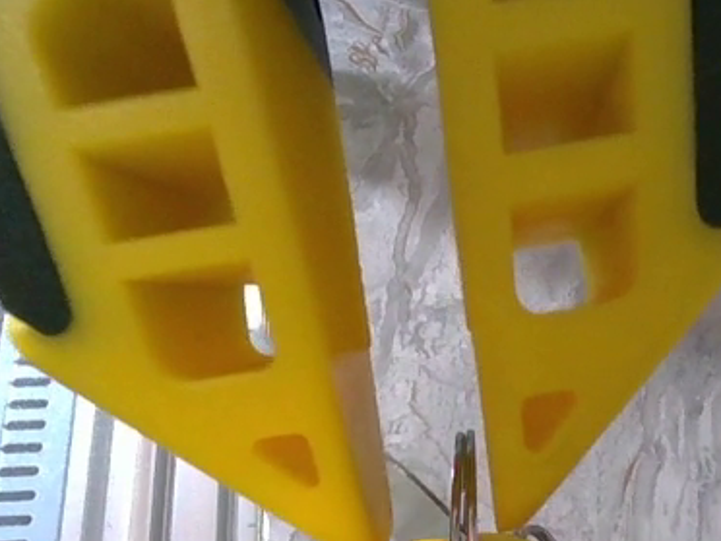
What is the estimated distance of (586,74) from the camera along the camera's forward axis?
0.062 metres

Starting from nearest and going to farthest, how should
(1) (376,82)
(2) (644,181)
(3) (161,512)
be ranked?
(2) (644,181), (3) (161,512), (1) (376,82)

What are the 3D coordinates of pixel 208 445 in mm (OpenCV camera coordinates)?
(-14, 16, 70)

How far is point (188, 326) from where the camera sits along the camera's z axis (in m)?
0.074

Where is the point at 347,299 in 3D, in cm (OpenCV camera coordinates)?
(-0.1, 0.3, 8.3)

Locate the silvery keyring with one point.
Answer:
[462, 493]

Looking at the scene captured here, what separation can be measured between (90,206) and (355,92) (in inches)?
16.33

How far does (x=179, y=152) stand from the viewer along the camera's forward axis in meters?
0.066

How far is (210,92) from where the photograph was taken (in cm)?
6.1

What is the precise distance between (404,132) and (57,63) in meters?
0.399

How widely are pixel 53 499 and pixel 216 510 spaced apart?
0.244 feet

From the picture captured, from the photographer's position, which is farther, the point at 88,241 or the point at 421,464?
the point at 421,464

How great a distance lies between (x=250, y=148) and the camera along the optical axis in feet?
0.203

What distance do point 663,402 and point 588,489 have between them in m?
0.064

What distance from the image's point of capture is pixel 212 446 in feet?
0.230

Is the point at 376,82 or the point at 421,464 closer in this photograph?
the point at 421,464

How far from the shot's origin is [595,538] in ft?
1.159

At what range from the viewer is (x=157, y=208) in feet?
0.235
